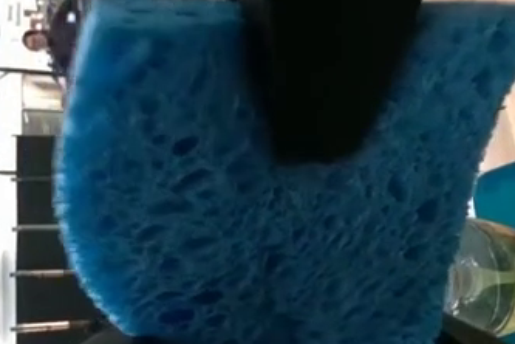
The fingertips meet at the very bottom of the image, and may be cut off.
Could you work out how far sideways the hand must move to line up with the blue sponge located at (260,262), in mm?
9 left
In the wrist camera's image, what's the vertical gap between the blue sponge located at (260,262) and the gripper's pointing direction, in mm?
25 up
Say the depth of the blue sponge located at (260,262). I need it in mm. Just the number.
81
